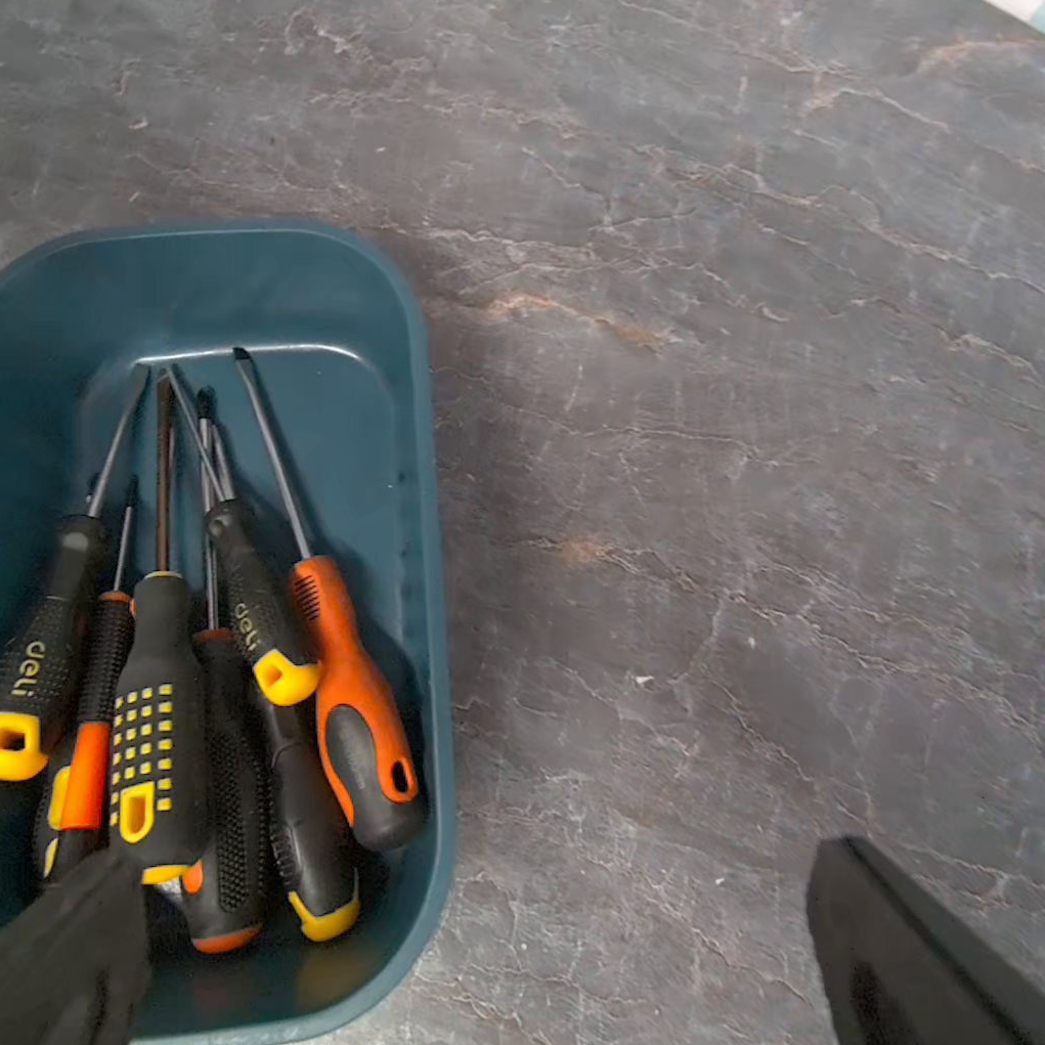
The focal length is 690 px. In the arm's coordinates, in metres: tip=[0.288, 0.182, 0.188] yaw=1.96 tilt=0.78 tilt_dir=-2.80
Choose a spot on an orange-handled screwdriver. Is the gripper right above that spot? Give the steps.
Orange-handled screwdriver: pixel (355, 702)
Going straight down, the gripper lands at: (468, 807)
Offset right in the picture ~ -0.042 m
Offset up in the picture ~ 0.035 m
Picture right, in the arm's axes = (cos(yaw), sin(yaw)) = (cos(1.96), sin(1.96)) = (-0.379, 0.925)
Picture up, in the arm's axes = (-sin(yaw), cos(yaw)) = (-0.925, -0.379)
Move = offset right * picture right + offset up * picture up = -0.042 * (-0.379, 0.925) + 0.035 * (-0.925, -0.379) = (-0.016, -0.052) m
New position = tip + move = (0.288, 0.182) + (-0.016, -0.052) = (0.272, 0.130) m
Length of the move = sqrt((-0.016)**2 + (-0.052)**2) = 0.054 m
Lined up (within 0.02 m)? 0.054 >= 0.02, so no
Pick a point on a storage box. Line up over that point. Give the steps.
Storage box: pixel (186, 286)
Going straight down, the gripper lands at: (468, 807)
Offset right in the picture ~ -0.120 m
Offset up in the picture ~ 0.190 m
Picture right, in the arm's axes = (cos(yaw), sin(yaw)) = (cos(1.96), sin(1.96)) = (-0.379, 0.925)
Picture up, in the arm's axes = (-sin(yaw), cos(yaw)) = (-0.925, -0.379)
Move = offset right * picture right + offset up * picture up = -0.120 * (-0.379, 0.925) + 0.190 * (-0.925, -0.379) = (-0.130, -0.183) m
New position = tip + move = (0.288, 0.182) + (-0.130, -0.183) = (0.158, -0.001) m
Length of the move = sqrt((-0.130)**2 + (-0.183)**2) = 0.224 m
Lined up to begin with (within 0.02 m)? 0.224 >= 0.02, so no
